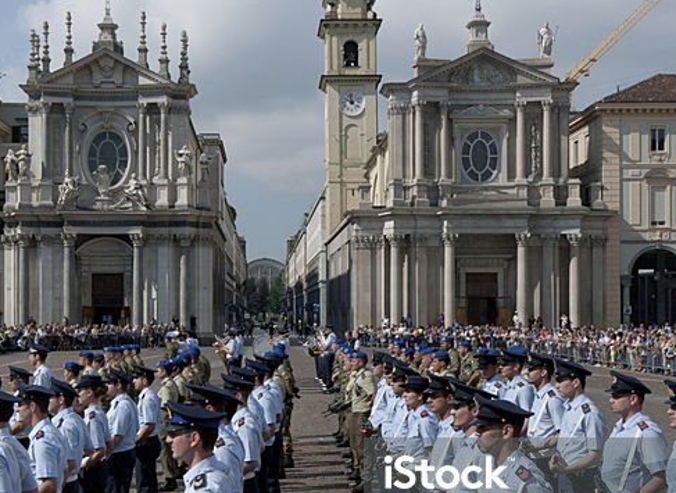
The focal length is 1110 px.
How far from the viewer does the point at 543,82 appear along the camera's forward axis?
6891cm

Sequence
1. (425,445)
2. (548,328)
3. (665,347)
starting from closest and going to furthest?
(425,445)
(665,347)
(548,328)

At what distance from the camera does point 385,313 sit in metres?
67.5

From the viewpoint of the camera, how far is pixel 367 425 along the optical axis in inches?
603

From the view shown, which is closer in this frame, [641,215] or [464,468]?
[464,468]

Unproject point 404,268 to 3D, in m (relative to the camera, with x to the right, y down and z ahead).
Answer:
(3.90, 1.36, 66.81)

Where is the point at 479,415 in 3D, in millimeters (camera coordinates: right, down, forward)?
(818, 986, 6506)

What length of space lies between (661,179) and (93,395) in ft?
201

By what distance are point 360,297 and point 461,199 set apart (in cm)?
844

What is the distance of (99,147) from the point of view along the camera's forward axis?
68562 mm

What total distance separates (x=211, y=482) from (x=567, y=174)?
6487cm

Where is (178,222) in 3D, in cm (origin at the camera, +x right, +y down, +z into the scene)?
(-968, -144, 6711)

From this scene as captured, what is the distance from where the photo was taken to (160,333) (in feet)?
205

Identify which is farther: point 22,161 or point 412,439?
point 22,161

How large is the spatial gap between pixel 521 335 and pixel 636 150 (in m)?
19.0

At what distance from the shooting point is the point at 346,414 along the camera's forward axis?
17.1 m

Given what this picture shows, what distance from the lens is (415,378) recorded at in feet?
39.2

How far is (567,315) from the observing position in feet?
221

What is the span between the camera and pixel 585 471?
32.0 ft

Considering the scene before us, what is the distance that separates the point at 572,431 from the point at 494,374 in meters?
4.47

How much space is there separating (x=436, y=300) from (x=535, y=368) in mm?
56476

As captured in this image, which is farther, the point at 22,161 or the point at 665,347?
the point at 22,161

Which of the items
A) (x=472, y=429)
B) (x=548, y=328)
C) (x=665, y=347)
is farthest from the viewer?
(x=548, y=328)
